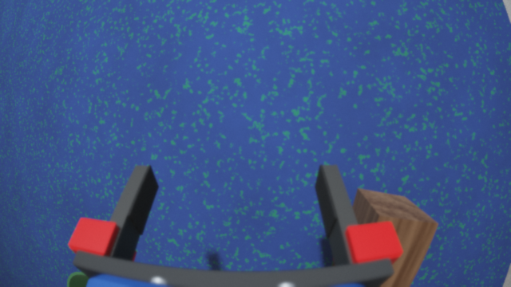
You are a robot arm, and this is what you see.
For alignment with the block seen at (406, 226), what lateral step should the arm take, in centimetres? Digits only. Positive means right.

7.9

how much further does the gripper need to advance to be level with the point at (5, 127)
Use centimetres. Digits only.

11.5

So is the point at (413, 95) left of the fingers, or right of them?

right

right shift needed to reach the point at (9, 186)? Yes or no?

No

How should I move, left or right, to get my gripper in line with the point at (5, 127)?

left

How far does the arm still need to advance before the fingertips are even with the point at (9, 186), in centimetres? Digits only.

7.0

